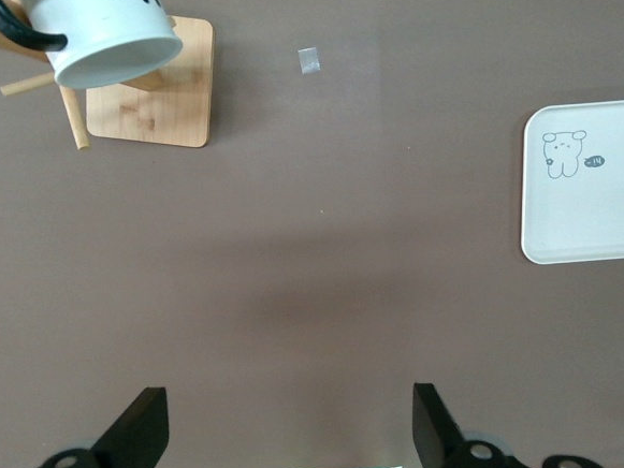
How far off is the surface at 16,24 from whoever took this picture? roughly 25.2 cm
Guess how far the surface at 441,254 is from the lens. roughly 59.9 cm
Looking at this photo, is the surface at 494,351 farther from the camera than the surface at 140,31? yes
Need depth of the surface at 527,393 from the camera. roughly 64.5 cm
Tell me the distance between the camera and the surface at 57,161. roughly 57.9 cm
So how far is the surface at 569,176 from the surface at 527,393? roughly 34.1 cm
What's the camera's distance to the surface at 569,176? roughly 57.1 cm
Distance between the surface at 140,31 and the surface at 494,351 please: roughly 61.5 cm
